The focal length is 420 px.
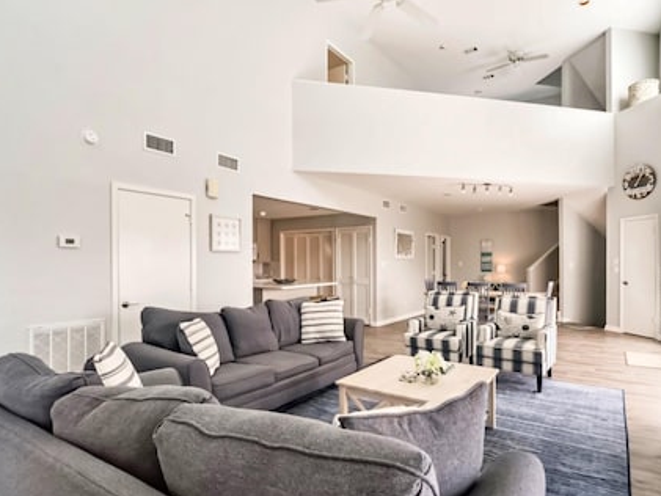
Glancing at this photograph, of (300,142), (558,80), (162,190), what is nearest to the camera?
(162,190)

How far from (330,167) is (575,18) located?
196 inches

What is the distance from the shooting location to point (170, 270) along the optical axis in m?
4.52

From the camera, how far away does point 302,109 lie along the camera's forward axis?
599 centimetres

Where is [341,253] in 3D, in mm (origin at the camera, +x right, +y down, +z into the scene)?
(272, 110, 8483)

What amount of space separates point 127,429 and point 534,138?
22.8ft

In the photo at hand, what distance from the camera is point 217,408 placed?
3.45 ft

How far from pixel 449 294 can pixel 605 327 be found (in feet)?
14.1

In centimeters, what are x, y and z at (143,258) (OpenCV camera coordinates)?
(-179, 10, 427)

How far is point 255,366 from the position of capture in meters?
3.36

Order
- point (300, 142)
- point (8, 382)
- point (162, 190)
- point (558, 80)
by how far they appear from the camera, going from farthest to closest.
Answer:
point (558, 80) → point (300, 142) → point (162, 190) → point (8, 382)

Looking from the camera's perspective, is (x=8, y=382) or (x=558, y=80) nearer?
(x=8, y=382)

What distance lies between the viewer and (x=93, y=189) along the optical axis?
12.7ft

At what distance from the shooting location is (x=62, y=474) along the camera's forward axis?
1122mm

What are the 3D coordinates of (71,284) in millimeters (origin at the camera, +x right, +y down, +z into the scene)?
(-2138, 308, 3712)

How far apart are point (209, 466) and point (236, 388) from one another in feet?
7.44

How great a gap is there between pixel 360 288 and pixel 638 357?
4699 mm

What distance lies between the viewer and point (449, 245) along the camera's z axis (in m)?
11.5

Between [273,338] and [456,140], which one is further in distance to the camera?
[456,140]

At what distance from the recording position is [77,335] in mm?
3751

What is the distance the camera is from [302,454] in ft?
2.57

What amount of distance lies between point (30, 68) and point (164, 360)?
2516 millimetres

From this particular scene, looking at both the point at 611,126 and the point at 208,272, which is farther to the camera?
the point at 611,126
